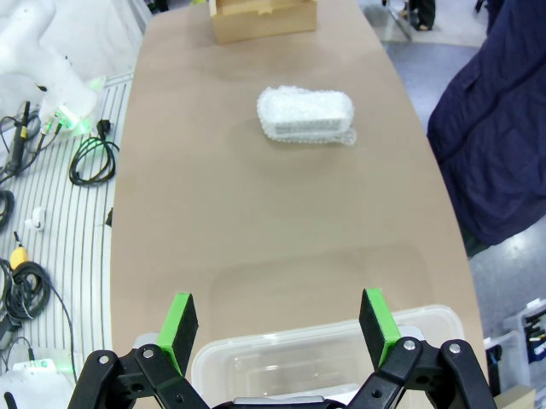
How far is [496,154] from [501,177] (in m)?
0.045

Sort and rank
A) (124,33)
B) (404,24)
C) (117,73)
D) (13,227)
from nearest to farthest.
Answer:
(13,227)
(124,33)
(117,73)
(404,24)

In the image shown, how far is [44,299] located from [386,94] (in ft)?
2.955

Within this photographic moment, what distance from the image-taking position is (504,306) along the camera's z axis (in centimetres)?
118.7

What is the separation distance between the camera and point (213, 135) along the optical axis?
1.848ft

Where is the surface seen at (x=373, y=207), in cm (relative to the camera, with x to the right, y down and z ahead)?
(16.2, -0.6, 48.8)

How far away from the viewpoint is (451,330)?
31.6cm

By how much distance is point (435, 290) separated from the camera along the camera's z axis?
0.429m

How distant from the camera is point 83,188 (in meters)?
0.701

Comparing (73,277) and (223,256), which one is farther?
(73,277)

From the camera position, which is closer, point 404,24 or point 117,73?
point 117,73

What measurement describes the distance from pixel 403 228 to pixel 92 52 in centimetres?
204.8

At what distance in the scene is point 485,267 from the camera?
1274 mm

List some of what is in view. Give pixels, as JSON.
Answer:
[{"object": "clear plastic tub", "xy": [289, 358]}]

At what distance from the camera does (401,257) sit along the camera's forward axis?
454 mm

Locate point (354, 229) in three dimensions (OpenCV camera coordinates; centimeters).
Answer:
(12.7, 2.9, 47.7)

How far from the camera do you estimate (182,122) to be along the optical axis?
0.583 m

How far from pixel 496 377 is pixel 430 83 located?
1.756 m
